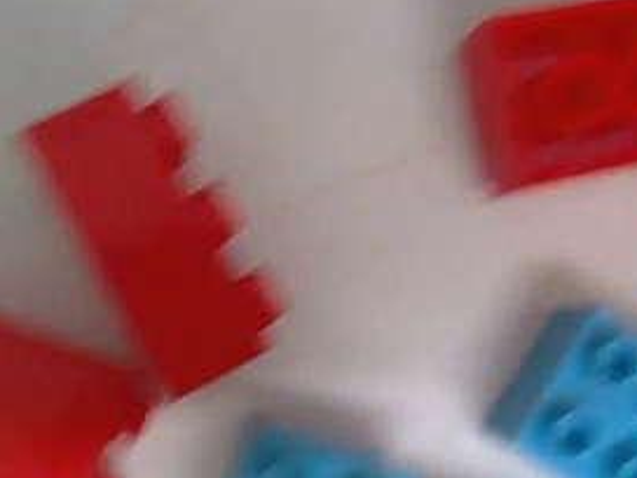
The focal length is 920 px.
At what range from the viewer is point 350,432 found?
0.593 ft

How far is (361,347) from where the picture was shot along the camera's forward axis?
0.182 metres

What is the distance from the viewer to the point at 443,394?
18.4cm

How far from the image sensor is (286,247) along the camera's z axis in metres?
0.181

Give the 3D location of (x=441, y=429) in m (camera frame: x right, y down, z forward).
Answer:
(0.025, 0.039, 0.183)

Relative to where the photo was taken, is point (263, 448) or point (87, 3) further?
point (87, 3)

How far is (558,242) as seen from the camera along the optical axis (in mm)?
189

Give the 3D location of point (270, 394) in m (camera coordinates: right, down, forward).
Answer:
(-0.009, 0.030, 0.179)

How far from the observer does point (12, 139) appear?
0.176 m

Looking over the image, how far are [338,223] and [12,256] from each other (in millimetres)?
61

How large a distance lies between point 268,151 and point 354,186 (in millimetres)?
18

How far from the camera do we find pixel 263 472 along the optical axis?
15.7 centimetres

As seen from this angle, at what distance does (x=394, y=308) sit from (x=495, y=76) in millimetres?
49

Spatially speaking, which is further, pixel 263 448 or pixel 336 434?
pixel 336 434

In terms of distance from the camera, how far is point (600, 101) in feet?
0.559

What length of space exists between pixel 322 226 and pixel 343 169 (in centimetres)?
1.2

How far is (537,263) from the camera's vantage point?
0.188m

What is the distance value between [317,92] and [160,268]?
55 millimetres

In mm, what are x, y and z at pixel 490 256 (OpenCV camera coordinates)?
(35, 4, 187)

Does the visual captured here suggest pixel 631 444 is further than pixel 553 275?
No

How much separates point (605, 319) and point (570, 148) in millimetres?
33
